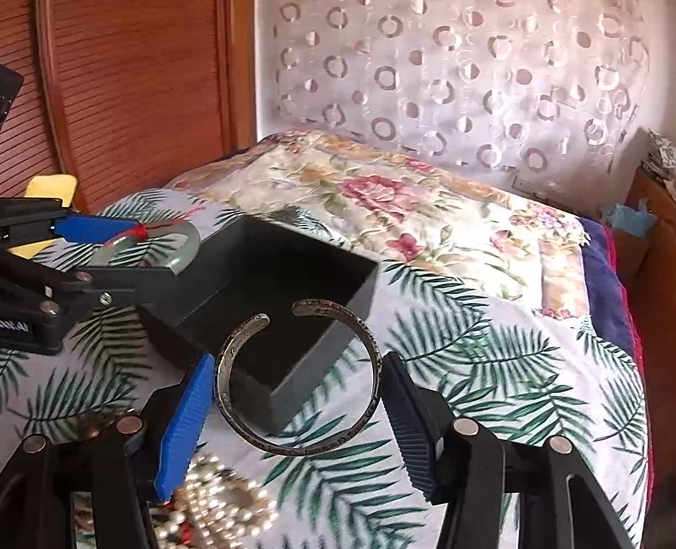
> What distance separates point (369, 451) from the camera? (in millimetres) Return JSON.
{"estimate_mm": 195}
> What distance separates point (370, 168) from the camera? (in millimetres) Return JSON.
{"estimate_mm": 1278}
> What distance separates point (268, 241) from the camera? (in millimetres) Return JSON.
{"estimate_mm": 285}
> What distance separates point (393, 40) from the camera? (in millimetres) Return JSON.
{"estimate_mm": 1622}
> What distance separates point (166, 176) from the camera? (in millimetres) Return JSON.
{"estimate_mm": 1076}
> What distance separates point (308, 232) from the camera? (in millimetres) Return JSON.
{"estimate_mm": 770}
